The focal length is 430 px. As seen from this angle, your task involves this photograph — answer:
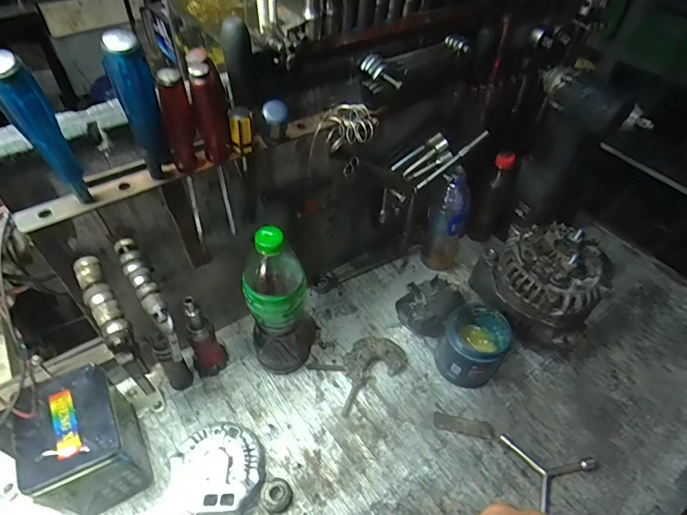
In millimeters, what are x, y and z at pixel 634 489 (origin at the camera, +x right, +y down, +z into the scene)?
(391, 311, 576)

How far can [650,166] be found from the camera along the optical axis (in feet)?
4.946

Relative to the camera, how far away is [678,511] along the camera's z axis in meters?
0.559

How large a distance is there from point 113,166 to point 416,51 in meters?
0.381

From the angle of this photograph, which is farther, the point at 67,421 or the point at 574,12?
the point at 574,12

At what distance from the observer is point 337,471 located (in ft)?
1.883

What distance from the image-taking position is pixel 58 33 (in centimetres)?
225.6

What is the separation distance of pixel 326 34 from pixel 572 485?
2.107 ft

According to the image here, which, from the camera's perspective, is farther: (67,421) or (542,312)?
(542,312)

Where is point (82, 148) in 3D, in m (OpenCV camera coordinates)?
(-0.232, -0.097, 0.383)

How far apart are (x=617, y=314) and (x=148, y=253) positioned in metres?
0.780

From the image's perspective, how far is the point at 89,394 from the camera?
19.72 inches

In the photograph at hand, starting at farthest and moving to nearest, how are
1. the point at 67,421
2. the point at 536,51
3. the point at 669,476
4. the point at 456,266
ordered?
the point at 456,266, the point at 536,51, the point at 669,476, the point at 67,421

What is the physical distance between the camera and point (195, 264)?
1.737ft

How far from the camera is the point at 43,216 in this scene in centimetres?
37.0

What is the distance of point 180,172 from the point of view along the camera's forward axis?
0.415 metres

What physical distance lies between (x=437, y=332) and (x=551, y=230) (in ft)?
0.778

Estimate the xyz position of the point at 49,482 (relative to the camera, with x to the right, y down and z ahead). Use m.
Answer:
(-0.296, 0.227, 0.431)

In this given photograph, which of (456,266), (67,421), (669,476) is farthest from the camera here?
(456,266)

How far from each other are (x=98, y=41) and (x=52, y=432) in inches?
100.74

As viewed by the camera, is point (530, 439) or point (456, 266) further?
point (456, 266)

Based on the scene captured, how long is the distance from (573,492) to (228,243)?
56.6cm

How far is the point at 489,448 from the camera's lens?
60.3cm
